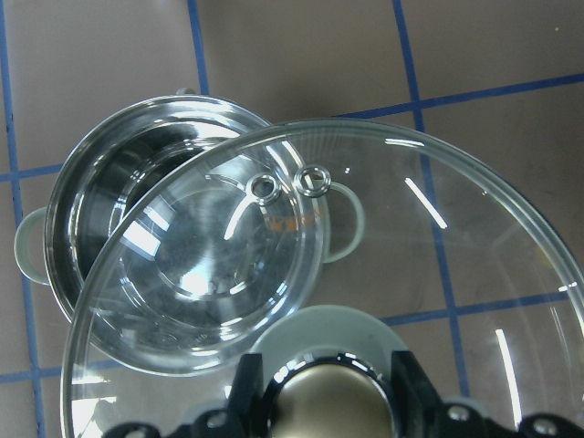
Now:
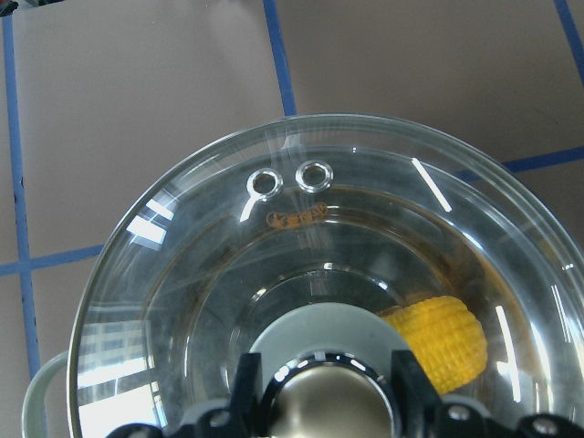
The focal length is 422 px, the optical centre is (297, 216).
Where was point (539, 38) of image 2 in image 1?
[377, 27]
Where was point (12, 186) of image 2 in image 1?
[4, 120]
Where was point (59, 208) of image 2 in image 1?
[38, 136]
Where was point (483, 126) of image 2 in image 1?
[332, 88]
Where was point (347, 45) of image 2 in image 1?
[243, 26]
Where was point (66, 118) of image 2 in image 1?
[43, 72]
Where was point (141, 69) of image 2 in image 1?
[97, 38]
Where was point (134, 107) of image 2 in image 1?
[92, 65]
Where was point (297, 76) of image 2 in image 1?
[207, 47]
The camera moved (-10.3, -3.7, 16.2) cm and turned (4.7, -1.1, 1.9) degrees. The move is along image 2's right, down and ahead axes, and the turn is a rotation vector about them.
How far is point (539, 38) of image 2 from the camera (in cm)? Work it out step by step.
Match in image 1: (377, 27)
Lens distortion: small
With the camera's turn undone = (377, 27) rotated by (-4.7, 1.1, -1.9) degrees = (377, 64)
Shift in x = 377 - 539 = -162 px
Pixels from centre = 377 - 297 = 80 px
Depth = (focal length × move right - pixels from centre × move ahead) / shift = (422 × (-10.3) - 80 × 16.2) / (-162) = (-4346.6 - 1296) / (-162) = -5642.6 / (-162) = 34.8 cm
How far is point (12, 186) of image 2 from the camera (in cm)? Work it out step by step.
Match in image 1: (4, 120)
Lens distortion: small
With the camera's turn undone = (4, 120) rotated by (-4.7, 1.1, -1.9) degrees = (17, 166)
Shift in y = 166 - 186 = -20 px
Pixels from centre = 166 - 216 = -50 px
Depth = (focal length × move down - pixels from centre × move ahead) / shift = (422 × (-3.7) - (-50) × 16.2) / (-20) = (-1561.4 - (-810)) / (-20) = -751.4 / (-20) = 37.6 cm
